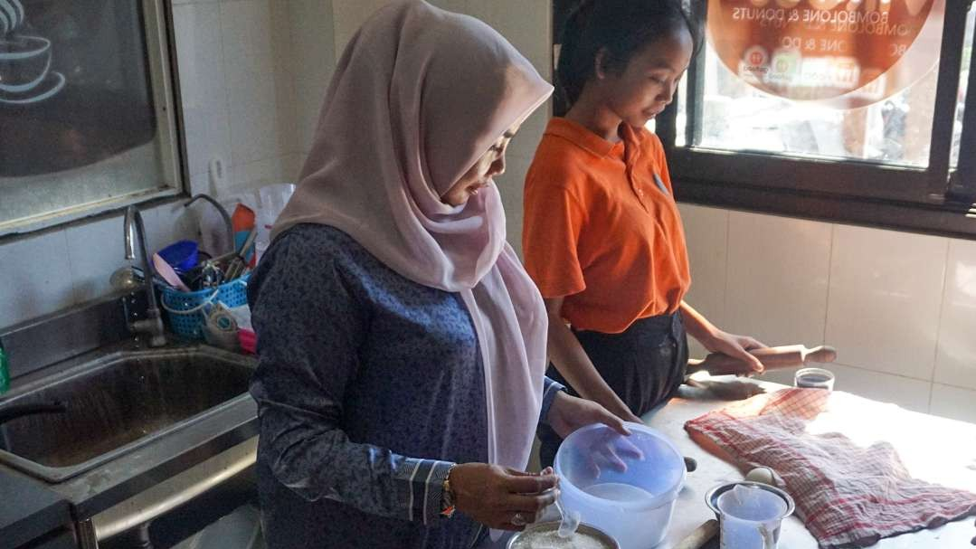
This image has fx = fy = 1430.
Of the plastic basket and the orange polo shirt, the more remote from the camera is the plastic basket.
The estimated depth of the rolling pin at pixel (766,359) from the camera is 3.5 metres.
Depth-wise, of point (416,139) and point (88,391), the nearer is point (416,139).
